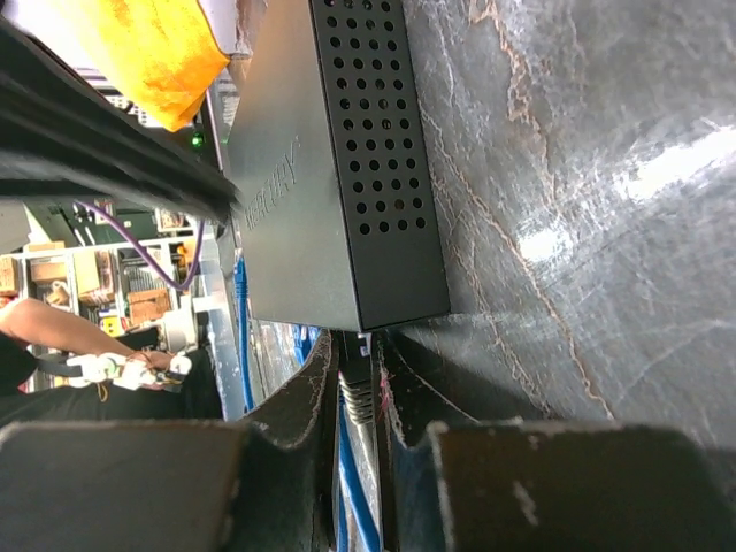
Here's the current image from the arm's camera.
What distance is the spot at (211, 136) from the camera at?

19.6 inches

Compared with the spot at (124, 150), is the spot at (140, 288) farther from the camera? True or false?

true

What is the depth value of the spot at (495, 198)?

3.7 inches

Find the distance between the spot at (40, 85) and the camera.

3.4 inches

